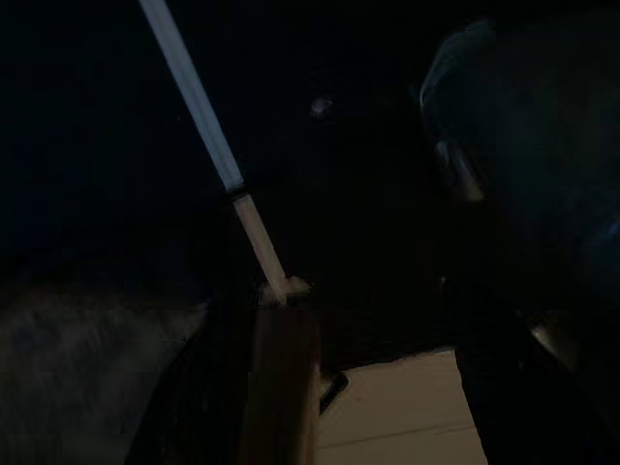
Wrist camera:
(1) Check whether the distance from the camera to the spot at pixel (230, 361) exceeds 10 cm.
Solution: no
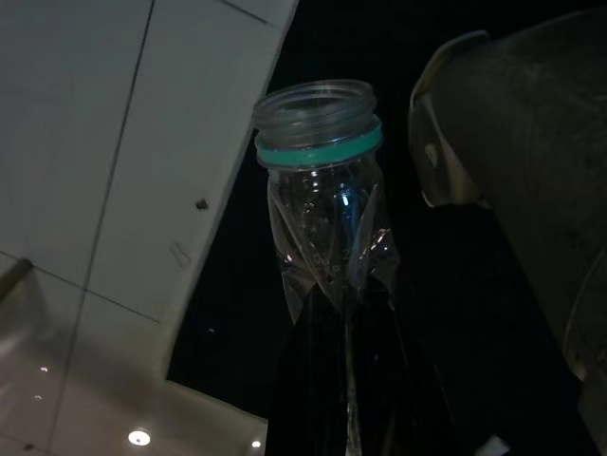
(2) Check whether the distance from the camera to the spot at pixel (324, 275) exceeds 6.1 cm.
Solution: yes
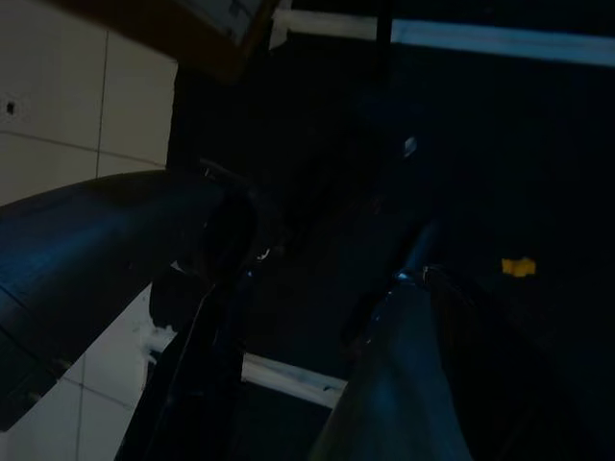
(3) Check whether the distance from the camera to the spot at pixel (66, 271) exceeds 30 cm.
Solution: no
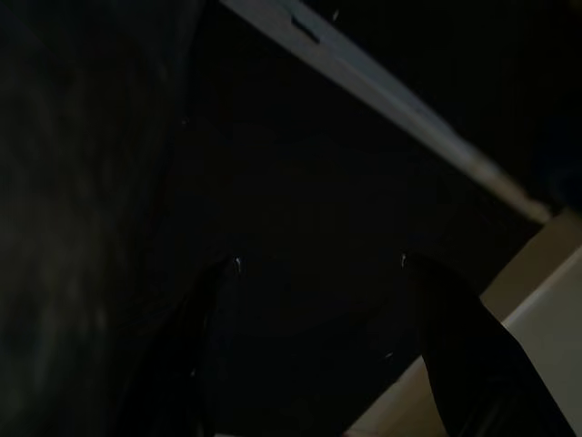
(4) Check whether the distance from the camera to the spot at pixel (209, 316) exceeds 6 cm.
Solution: yes
